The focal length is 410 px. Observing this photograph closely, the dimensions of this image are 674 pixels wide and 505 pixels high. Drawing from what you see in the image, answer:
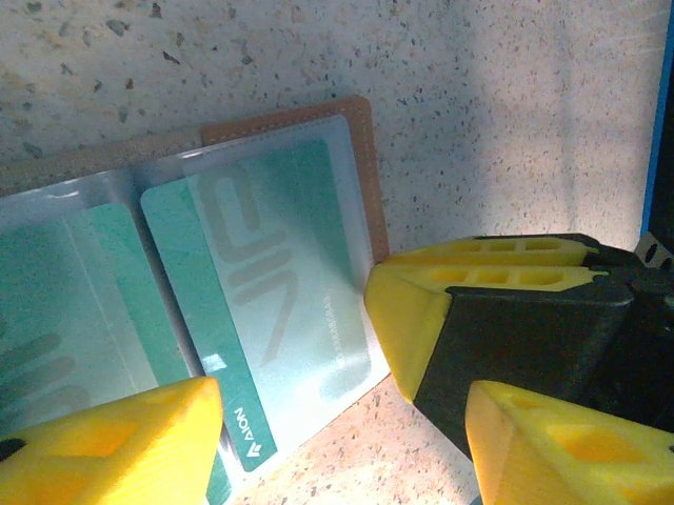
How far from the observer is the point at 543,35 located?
22.2cm

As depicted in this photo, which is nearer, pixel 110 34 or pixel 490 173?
pixel 110 34

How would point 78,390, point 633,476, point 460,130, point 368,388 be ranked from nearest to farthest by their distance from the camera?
point 633,476 < point 78,390 < point 368,388 < point 460,130

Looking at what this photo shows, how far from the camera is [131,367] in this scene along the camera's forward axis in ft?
0.298

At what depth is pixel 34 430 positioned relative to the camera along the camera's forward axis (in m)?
0.067

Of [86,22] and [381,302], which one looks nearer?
[86,22]

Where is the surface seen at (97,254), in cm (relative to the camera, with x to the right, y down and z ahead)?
(-5.0, 0.0, 8.4)

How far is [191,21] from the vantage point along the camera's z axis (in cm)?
9.9

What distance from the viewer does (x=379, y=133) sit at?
148 mm

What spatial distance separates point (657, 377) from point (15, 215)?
0.444 ft

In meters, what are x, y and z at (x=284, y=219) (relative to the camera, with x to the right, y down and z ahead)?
(-0.014, -0.009, 0.113)

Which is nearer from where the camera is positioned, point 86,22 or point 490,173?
point 86,22

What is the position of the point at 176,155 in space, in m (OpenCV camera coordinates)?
(-0.037, -0.023, 0.095)

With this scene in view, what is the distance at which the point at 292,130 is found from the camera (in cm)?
11.5

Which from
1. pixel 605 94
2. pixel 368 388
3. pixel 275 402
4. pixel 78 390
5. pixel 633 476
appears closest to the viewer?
pixel 633 476

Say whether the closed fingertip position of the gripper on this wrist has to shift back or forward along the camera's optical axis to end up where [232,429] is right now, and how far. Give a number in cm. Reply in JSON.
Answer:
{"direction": "forward", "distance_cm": 1.8}

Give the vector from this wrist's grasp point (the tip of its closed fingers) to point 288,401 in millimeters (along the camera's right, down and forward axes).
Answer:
(-16, 10, 29)

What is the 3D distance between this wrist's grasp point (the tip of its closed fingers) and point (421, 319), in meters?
0.030

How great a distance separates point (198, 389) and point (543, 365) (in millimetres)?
76

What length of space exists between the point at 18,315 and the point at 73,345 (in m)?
0.011

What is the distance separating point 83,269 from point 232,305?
35 mm

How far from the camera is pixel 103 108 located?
0.090m

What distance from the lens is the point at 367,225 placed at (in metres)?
0.140

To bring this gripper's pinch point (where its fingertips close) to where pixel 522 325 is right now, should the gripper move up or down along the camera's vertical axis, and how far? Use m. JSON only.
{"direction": "up", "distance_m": 0.017}

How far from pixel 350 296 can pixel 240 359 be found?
0.137 feet

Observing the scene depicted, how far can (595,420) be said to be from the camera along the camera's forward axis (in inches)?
2.76

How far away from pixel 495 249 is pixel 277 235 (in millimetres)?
73
